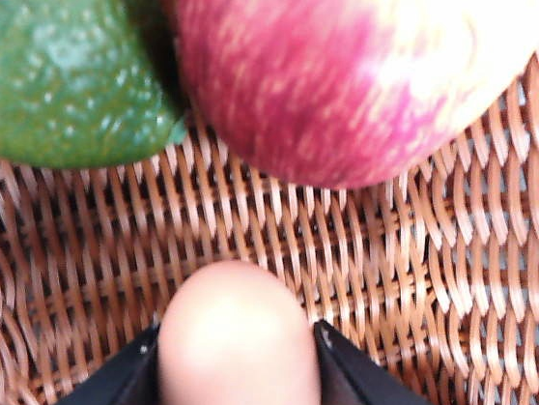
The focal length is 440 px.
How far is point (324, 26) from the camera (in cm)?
6.6
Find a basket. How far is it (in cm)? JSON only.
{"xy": [50, 265], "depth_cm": 13.5}
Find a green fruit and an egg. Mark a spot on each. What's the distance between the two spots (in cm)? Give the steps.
Green fruit: at (59, 83), depth: about 8.6 cm
Egg: at (240, 378), depth: about 10.1 cm
Offset across the image: about 7.2 cm
Depth offset = 10.1 - 8.6 = 1.5 cm
Straight-line distance = sqrt(offset across the image^2 + depth offset^2) = sqrt(7.2^2 + 1.5^2) = 7.4 cm
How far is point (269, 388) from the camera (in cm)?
10.1
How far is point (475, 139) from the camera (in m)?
0.121
